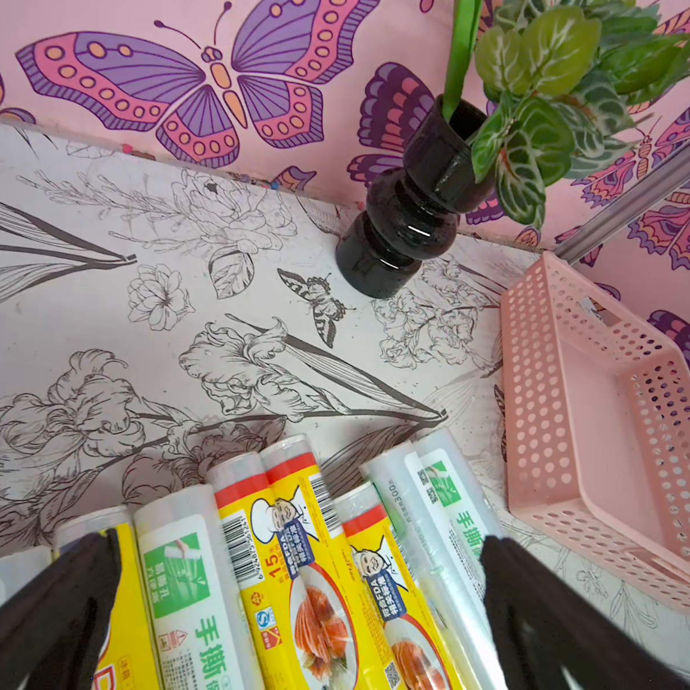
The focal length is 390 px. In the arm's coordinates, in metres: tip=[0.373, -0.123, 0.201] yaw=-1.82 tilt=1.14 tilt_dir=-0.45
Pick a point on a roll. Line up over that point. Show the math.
Roll: at (206, 650)
Spot straight below the gripper: (189, 601)
Offset right in the image ≈ 0.012 m
Offset up in the image ≈ -0.020 m
Image right, in the arm's axes = (cos(yaw), sin(yaw)) = (cos(-1.82), sin(-1.82)) = (-0.247, -0.969)
Image up, in the arm's axes = (-sin(yaw), cos(yaw)) = (0.969, -0.247)
Move = offset right × image right + offset up × image up = 0.012 × (-0.247, -0.969) + (-0.020) × (0.969, -0.247) = (-0.022, -0.007) m
Goal = tip + move = (0.373, -0.123) + (-0.022, -0.007) = (0.351, -0.130) m
Length of the move = √((-0.022)² + (-0.007)²) = 0.023 m
Lined up already (within 0.02 m)? 0.023 ≥ 0.02, so no
